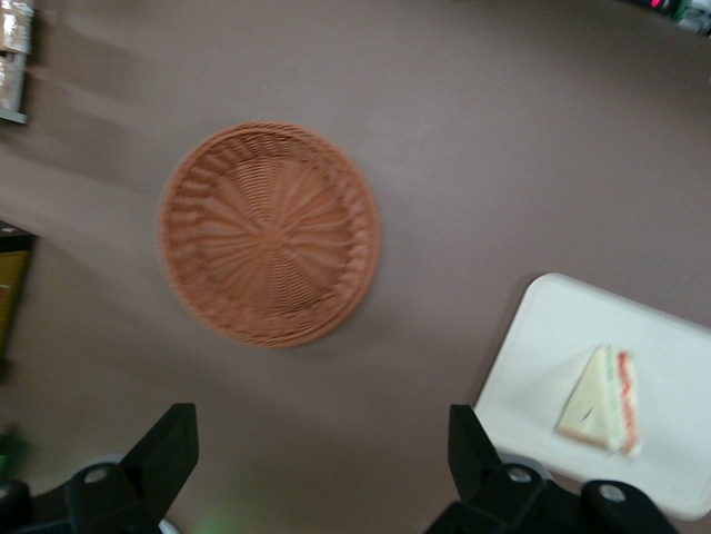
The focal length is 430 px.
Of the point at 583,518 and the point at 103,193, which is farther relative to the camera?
the point at 103,193

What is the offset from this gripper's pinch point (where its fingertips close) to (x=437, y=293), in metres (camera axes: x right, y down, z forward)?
(0.124, -0.024, 0.449)

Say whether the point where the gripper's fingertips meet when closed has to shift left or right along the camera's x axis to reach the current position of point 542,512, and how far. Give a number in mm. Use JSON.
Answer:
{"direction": "right", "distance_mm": 53}

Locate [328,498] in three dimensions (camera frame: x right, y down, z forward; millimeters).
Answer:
(-47, 351, 666)

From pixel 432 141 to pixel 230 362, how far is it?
16.98 inches

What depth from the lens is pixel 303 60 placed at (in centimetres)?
57.9

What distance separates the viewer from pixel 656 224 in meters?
0.582

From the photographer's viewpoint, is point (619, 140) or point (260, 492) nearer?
point (619, 140)

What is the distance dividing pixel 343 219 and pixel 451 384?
0.936ft

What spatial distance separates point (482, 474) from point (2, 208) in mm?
776

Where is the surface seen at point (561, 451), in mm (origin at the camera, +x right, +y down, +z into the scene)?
(300, 263, 632)

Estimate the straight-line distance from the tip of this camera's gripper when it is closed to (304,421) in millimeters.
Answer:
521

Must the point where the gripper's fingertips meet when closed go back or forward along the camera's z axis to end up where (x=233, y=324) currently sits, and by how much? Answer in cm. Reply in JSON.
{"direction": "forward", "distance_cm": 43.1}

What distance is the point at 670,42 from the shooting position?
0.550 meters

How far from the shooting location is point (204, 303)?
595 mm

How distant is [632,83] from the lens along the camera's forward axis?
0.559 meters

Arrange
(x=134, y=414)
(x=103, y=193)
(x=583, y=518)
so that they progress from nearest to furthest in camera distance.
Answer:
(x=583, y=518) → (x=103, y=193) → (x=134, y=414)

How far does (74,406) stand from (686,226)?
3.060 ft

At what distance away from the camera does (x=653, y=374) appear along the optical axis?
0.610m

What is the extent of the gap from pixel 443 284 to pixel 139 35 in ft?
1.781

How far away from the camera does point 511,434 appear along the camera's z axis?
2.073ft

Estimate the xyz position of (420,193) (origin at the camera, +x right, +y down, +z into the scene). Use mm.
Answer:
(85, -110, 594)

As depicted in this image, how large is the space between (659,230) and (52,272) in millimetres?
872

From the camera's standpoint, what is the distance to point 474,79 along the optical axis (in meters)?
0.570

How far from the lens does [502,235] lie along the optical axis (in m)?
0.596

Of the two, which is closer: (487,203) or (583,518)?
(583,518)

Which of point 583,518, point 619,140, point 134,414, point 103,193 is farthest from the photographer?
point 134,414
